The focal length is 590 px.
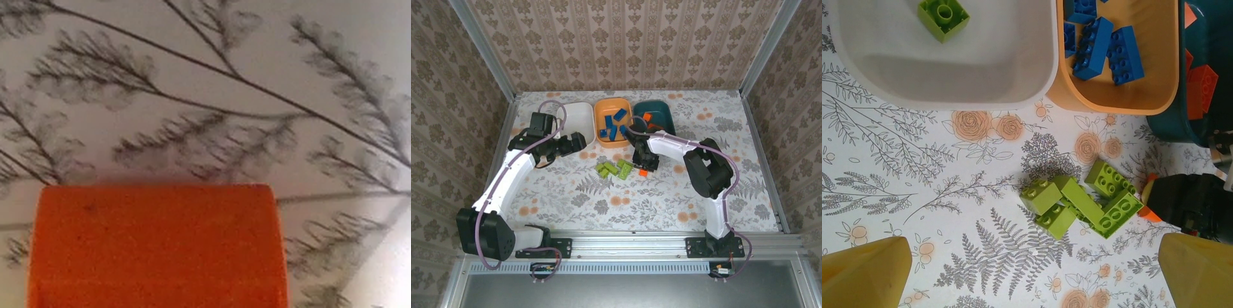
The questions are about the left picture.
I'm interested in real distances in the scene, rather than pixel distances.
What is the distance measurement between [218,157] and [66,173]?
2.3 cm

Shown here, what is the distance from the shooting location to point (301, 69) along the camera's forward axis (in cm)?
8.2

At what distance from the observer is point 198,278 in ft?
0.24

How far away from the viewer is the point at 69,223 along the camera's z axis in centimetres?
7.6

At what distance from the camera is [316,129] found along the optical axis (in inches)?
3.39

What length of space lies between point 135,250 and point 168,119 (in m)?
0.02

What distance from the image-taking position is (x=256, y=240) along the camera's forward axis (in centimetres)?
7.7

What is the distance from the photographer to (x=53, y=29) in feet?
0.25

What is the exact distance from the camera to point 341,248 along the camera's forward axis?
94mm

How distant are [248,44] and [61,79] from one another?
2.6cm

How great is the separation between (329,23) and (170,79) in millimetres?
23

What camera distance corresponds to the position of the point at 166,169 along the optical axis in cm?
8.7

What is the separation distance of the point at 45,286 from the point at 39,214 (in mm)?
10

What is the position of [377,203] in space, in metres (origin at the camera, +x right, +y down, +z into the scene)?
(0.026, 0.007, 0.092)

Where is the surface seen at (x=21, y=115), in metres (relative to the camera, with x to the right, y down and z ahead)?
(-0.026, -0.005, 0.082)

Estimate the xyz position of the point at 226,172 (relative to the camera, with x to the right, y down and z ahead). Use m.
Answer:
(0.003, 0.003, 0.088)

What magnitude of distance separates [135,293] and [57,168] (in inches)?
0.94

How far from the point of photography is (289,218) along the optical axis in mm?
92
